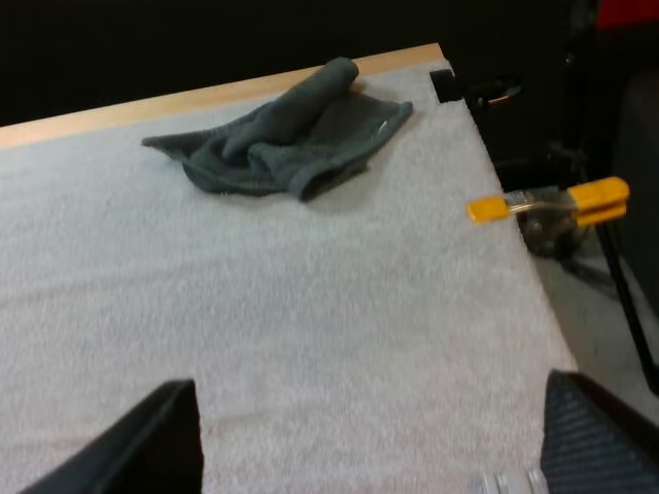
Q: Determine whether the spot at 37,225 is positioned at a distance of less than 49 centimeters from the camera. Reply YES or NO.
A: NO
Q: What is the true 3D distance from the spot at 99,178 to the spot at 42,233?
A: Around 9 centimeters.
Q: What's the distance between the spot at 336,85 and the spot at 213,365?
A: That's roughly 33 centimeters.
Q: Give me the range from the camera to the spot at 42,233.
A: The spot at 42,233 sits about 65 centimeters away.
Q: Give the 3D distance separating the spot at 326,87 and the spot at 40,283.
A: I'd say 35 centimeters.
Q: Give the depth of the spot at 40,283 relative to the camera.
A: 60 centimeters, roughly.
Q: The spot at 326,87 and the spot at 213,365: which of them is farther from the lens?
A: Farther: the spot at 326,87
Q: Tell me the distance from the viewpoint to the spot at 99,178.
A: I'd estimate 70 centimeters.
